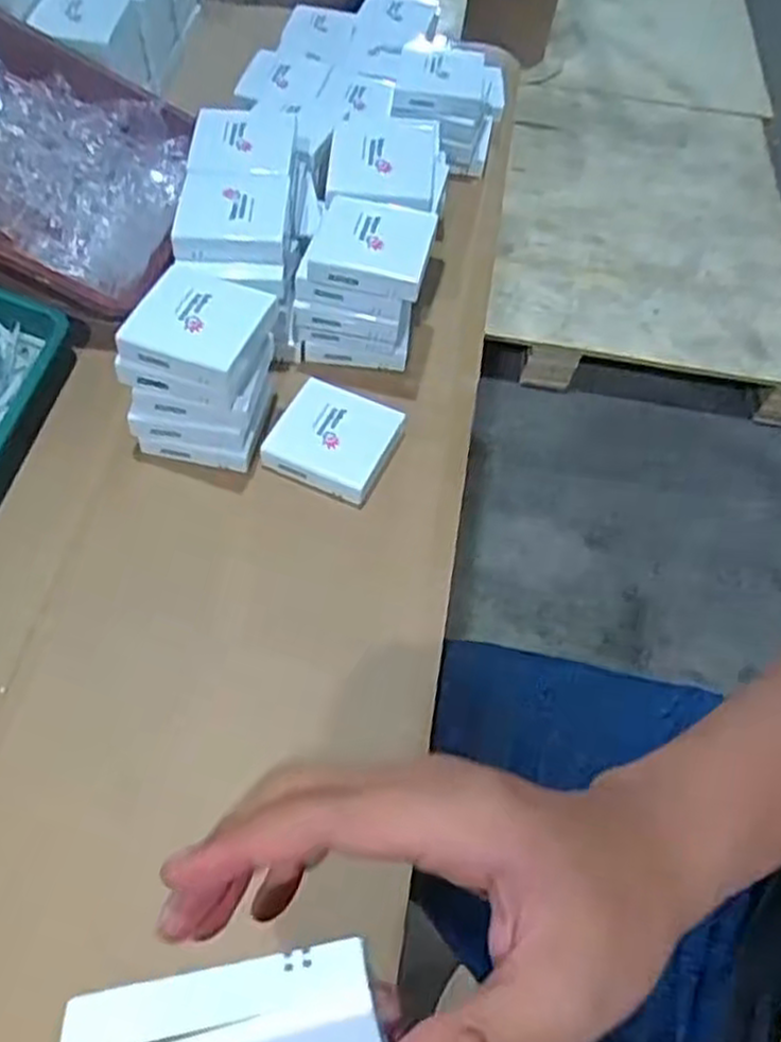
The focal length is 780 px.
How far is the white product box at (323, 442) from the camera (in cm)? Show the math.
Edge pixels: (279, 417), (386, 463)
Real span ≈ 9.2 cm
Span in pixels = √((386 - 279)² + (463 - 417)²) = 116 px
Distance = focal length × real span / span in pixels = 780 × 9.2 / 116 = 61.9 cm
